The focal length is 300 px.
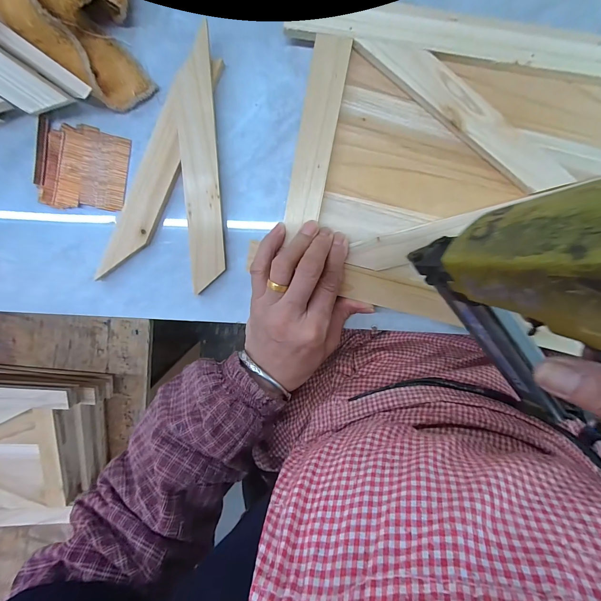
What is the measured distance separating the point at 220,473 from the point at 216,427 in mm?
44

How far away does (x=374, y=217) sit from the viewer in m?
0.252

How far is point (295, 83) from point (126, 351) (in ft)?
1.635

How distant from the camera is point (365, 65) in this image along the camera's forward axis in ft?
0.761

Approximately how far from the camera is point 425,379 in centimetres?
26.1

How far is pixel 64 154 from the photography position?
245 mm

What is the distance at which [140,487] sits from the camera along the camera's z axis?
21.6 centimetres

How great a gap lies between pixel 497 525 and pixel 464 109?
0.262 meters

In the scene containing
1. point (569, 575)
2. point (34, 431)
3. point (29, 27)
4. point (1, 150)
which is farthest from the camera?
point (34, 431)

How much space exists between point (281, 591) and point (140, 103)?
0.323m

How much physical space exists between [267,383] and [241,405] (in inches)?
1.04

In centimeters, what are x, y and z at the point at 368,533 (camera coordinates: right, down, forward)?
(2.7, 9.4, 12.1)

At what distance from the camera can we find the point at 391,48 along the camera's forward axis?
8.75 inches

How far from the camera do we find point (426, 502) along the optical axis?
0.411 feet

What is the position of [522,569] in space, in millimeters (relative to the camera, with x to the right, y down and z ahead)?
(76, 92, 103)

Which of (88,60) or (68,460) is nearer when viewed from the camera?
(88,60)

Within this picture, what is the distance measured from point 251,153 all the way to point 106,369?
0.483 meters

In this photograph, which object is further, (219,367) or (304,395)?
(304,395)

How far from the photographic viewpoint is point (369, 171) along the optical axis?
0.246 meters

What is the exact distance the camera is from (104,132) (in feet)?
0.806

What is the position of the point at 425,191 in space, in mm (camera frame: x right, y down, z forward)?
(104, -90, 248)

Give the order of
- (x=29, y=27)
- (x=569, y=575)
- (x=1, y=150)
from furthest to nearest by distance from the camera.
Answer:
(x=1, y=150)
(x=29, y=27)
(x=569, y=575)

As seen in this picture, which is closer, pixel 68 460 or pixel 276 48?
pixel 276 48
